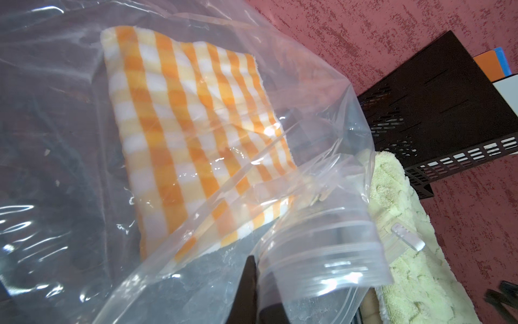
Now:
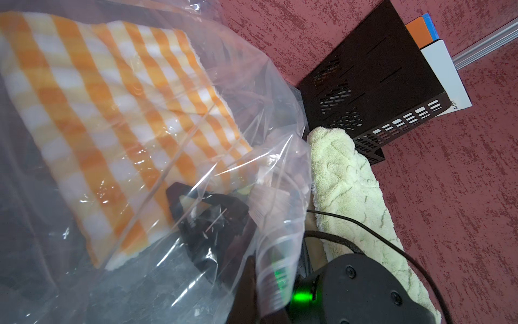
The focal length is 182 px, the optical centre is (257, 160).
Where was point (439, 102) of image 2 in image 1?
[515, 140]
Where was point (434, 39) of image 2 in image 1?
[508, 73]
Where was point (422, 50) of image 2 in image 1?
[495, 84]
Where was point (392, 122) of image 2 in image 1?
[453, 156]
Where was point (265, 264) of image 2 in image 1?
moved
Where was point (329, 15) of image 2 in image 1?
[384, 45]
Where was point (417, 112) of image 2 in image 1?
[485, 149]
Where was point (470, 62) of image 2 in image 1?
out of view
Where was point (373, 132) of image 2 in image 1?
[428, 164]
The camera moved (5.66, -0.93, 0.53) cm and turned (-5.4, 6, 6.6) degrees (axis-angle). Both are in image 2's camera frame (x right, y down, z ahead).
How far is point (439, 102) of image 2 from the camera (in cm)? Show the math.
In image 1: (515, 140)
Lens distortion: small
Corrected for the turn = (515, 140) rotated by (5.4, -6, -6.6) degrees = (465, 101)
Disparity in x = 465 − 439 = 26 px
Pixels from centre = 465 − 257 = 208 px
Depth = (focal length × move right − pixels from centre × move ahead) / disparity = (182 × 5.66 − 208 × 0.53) / 26 = (1030.12 − 110.24) / 26 = 919.88 / 26 = 35.4 cm
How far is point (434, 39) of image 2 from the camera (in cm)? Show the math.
In image 1: (508, 73)
Lens distortion: small, but non-square pixels can throw off triangulation
Depth by eye ≈ 36.6 cm
